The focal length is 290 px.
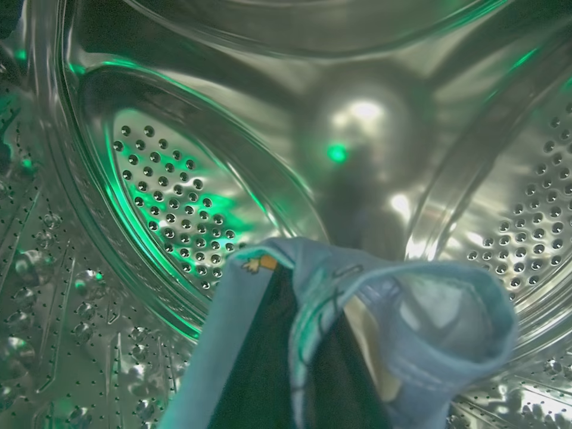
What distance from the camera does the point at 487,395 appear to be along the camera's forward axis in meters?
0.23

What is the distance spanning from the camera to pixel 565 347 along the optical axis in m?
0.20

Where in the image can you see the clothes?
[440, 322]

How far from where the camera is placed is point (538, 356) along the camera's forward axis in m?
0.21

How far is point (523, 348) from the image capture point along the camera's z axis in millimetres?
217

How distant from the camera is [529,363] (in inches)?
8.41

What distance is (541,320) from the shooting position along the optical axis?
207 millimetres

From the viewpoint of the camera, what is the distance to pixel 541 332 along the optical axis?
209 mm
